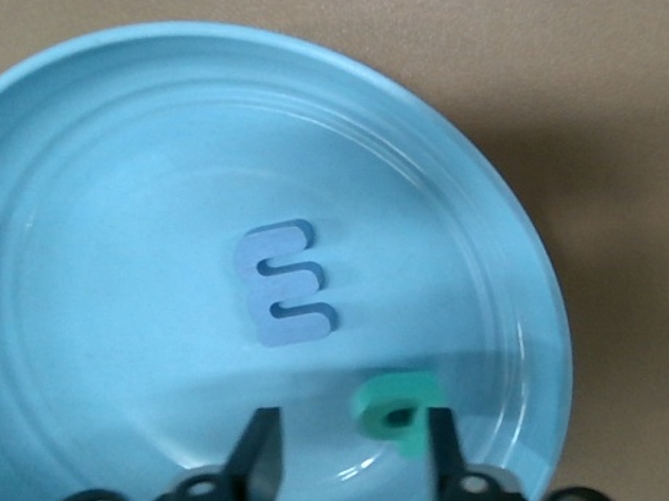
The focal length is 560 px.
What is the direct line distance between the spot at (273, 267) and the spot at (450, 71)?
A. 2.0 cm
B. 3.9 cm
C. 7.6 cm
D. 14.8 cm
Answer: C.
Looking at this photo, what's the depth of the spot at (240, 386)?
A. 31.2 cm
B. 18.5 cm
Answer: B.
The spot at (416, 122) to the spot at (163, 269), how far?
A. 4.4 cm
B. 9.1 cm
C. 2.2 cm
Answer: B.
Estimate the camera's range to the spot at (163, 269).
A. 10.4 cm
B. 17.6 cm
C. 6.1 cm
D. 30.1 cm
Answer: B.
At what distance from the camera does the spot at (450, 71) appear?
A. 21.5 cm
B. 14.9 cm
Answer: B.
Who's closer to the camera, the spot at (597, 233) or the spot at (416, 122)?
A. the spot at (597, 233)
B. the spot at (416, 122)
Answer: B.
